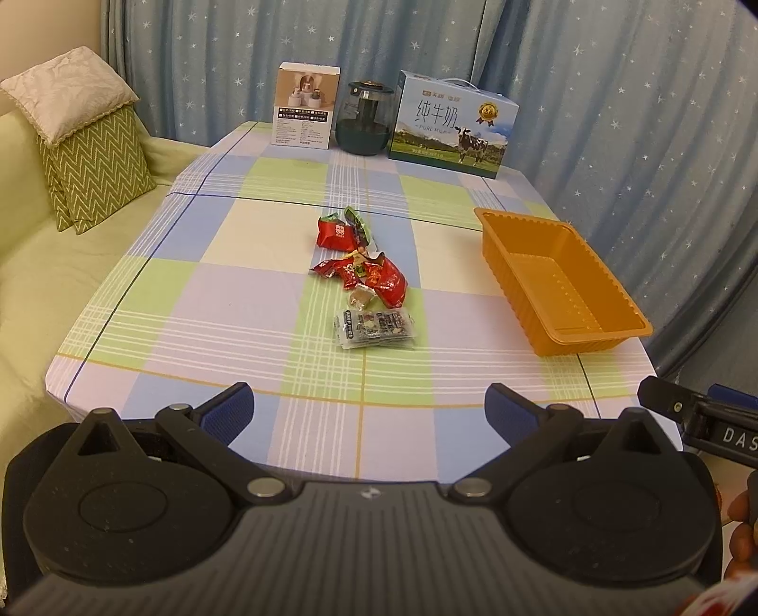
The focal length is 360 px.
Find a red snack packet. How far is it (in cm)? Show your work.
Pixel: (335, 236)
Endpoints: (318, 231), (354, 234)
Apparent span = √((354 - 318)² + (234 - 231)²) = 36 px
Real span ≈ 5.1 cm
Distance from the camera = focal length · real span / apparent span = 360 · 5.1 / 36 = 51.0 cm
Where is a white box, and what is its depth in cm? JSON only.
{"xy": [306, 88], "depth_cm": 65.7}
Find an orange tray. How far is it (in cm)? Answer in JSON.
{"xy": [569, 304], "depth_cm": 50.0}
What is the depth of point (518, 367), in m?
0.393
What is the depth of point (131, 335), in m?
0.325
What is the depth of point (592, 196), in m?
0.920
